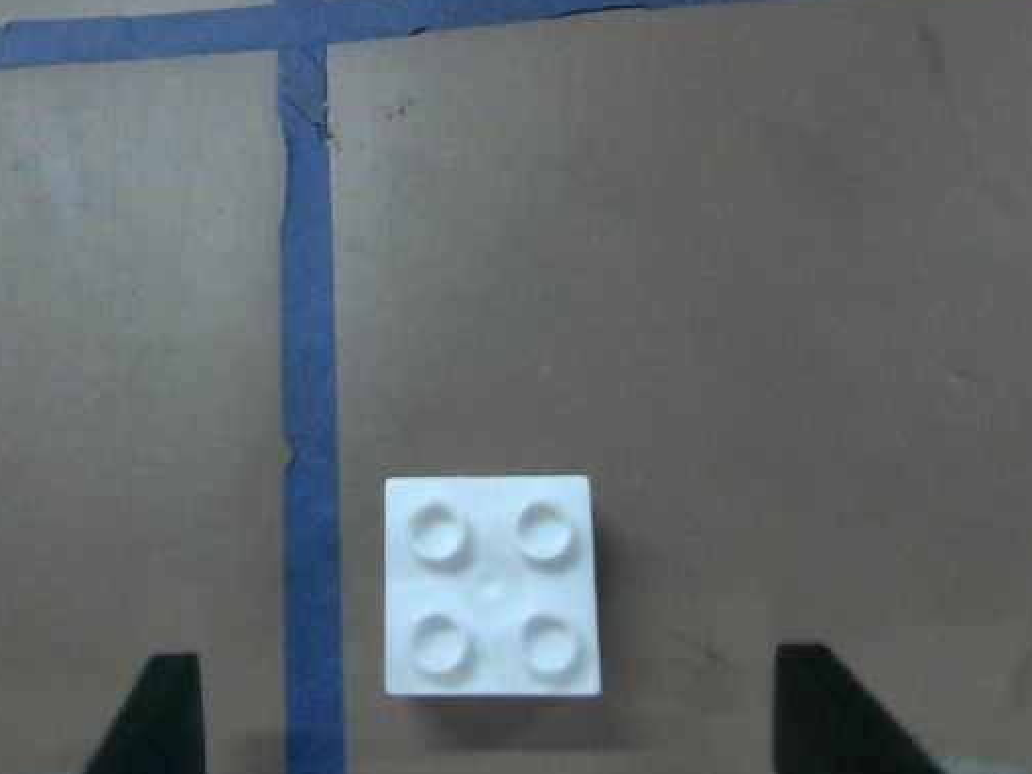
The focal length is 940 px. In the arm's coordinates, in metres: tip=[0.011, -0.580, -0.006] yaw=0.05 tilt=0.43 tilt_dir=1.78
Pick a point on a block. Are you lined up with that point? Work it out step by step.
Block: at (492, 596)
Where the gripper would land: (481, 673)
Error right in the picture ≈ 0.003 m
Error up in the picture ≈ 0.012 m
Picture right, in the arm's axes = (cos(yaw), sin(yaw)) = (cos(0.05), sin(0.05)) = (0.999, 0.050)
Picture up, in the arm's axes = (-sin(yaw), cos(yaw)) = (-0.050, 0.999)
Move = error right × picture right + error up × picture up = 0.003 × (0.999, 0.050) + 0.012 × (-0.050, 0.999) = (0.002, 0.012) m
Goal = tip + move = (0.011, -0.580) + (0.002, 0.012) = (0.013, -0.568) m
Length of the move = √(0.002² + 0.012²) = 0.012 m
Lined up (within 0.02 m)? 0.012 < 0.02, so yes
